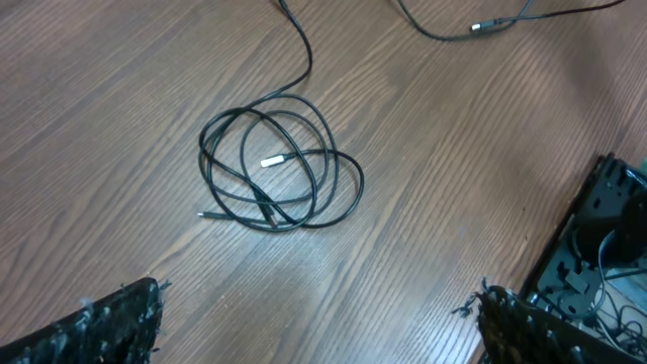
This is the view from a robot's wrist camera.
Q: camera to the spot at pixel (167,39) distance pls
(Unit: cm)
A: 44.3
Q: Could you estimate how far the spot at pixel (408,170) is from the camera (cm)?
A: 44.5
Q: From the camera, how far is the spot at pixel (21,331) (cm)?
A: 34.0
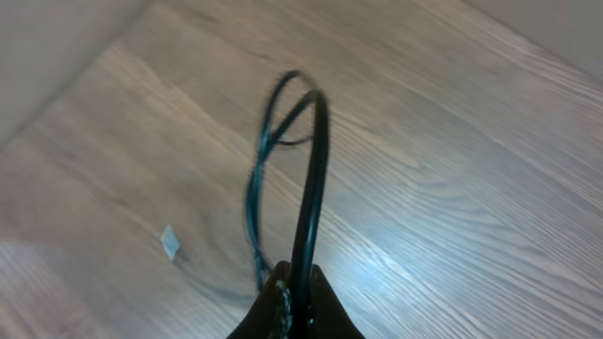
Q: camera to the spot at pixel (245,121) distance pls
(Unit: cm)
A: 43.1
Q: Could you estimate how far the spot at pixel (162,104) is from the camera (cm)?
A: 44.1
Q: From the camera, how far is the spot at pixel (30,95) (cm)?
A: 43.4
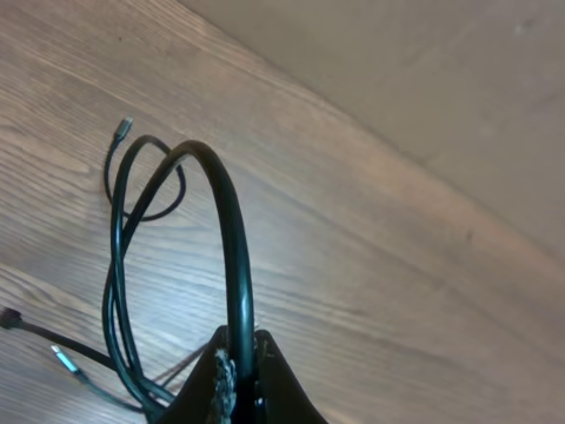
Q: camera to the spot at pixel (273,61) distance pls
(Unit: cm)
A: 53.3
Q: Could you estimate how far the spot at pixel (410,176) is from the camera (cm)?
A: 60.0
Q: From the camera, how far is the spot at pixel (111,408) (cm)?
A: 34.7
